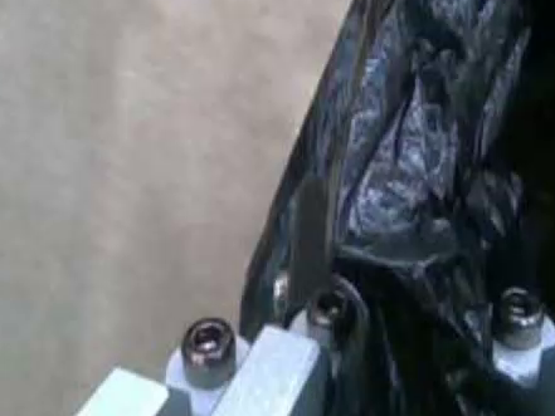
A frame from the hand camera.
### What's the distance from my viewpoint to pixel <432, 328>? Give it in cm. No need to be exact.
10 centimeters or so.

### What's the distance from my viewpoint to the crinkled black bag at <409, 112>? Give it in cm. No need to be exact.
11 centimeters or so.

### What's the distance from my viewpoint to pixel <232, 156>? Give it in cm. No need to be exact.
45 centimeters or so.

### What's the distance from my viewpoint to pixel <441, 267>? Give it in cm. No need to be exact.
10 centimeters or so.

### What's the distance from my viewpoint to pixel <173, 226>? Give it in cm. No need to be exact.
43 centimeters or so.

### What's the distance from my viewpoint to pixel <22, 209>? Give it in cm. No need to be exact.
41 centimeters or so.

